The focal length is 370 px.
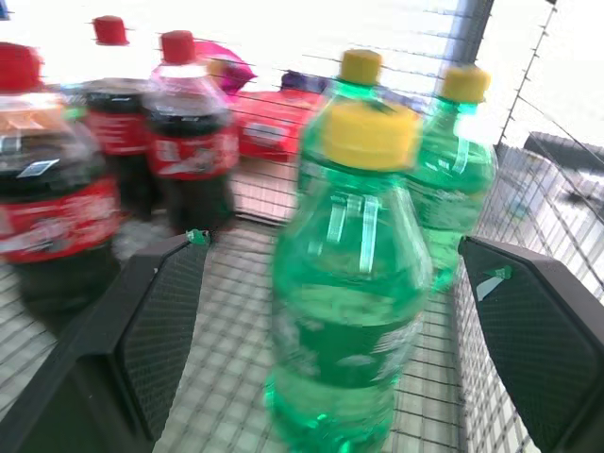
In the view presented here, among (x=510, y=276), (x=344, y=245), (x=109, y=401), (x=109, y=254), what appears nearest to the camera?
(x=109, y=401)

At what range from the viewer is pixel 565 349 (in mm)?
63

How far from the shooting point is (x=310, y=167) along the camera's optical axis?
9.90 inches

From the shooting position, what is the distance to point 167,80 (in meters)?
0.256

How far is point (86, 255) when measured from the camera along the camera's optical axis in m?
0.201

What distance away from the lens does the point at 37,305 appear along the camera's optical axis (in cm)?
21.1

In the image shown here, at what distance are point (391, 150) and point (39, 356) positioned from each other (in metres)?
0.241

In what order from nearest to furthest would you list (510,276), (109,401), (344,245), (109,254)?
(109,401)
(510,276)
(344,245)
(109,254)

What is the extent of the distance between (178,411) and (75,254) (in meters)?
0.102

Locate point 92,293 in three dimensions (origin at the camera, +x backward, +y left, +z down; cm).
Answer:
(-21.5, 11.9, 4.0)

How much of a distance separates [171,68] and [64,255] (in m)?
0.142

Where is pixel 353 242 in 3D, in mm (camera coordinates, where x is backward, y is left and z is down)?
(-121, -18, 5)

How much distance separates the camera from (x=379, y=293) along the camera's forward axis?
12.3 centimetres

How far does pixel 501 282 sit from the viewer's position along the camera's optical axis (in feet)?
0.271

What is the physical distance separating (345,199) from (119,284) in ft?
0.239

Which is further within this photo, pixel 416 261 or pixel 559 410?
pixel 416 261

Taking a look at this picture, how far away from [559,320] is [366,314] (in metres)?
0.066

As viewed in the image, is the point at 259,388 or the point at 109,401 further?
the point at 259,388

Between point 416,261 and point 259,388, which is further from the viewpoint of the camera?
point 259,388

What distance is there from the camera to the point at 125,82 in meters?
0.283

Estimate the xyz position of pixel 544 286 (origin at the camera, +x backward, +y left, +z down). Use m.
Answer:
(-0.069, -0.046, 0.012)

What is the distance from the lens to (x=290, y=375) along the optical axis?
15.7cm

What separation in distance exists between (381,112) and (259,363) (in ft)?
0.593
